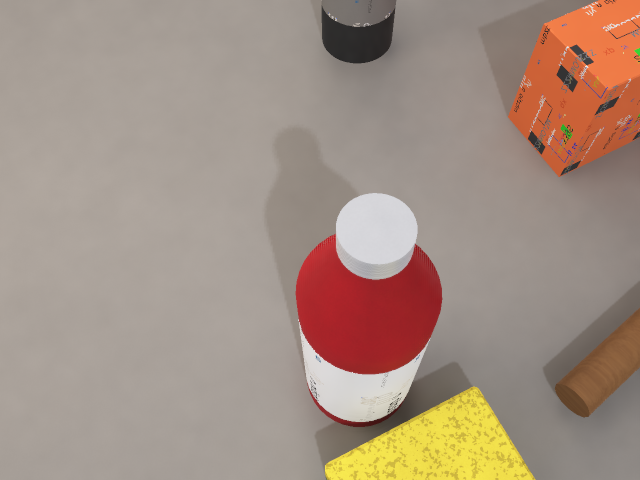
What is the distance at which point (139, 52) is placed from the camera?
53.4 cm

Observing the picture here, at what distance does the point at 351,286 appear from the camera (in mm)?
246

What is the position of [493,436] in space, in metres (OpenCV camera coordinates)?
(0.097, 0.110, 0.351)

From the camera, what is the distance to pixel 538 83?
441 mm

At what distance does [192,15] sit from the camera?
1.818 ft

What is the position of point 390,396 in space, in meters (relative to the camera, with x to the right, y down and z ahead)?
(0.037, 0.083, 0.330)

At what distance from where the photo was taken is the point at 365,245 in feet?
0.745

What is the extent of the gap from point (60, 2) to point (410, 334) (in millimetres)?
479

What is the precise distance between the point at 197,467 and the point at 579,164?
340 millimetres

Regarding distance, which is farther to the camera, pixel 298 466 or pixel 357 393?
pixel 298 466

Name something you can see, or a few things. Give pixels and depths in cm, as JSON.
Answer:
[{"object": "bottle", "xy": [366, 311], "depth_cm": 25.1}]

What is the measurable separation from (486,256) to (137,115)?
0.959ft

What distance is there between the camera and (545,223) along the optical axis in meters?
0.449

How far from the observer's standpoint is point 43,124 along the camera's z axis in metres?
0.500

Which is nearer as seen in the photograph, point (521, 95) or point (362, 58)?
point (521, 95)

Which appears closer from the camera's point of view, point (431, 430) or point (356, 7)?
point (431, 430)

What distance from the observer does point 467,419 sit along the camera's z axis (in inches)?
13.99

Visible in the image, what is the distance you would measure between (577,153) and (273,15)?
283 mm
